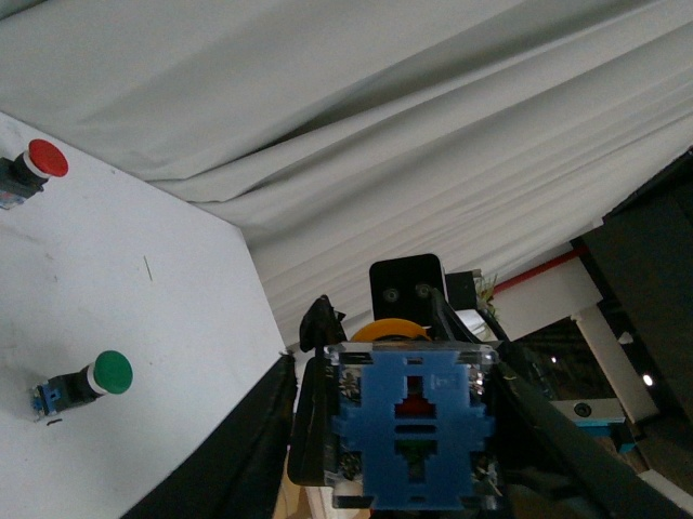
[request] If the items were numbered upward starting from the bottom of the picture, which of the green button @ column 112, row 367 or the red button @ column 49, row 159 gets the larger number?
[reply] the red button
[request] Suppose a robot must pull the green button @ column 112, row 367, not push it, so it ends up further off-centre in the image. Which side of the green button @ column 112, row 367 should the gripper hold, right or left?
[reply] left
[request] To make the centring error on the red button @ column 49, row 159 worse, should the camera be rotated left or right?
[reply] right
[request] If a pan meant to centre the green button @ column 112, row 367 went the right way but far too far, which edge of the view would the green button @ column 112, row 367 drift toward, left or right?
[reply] right
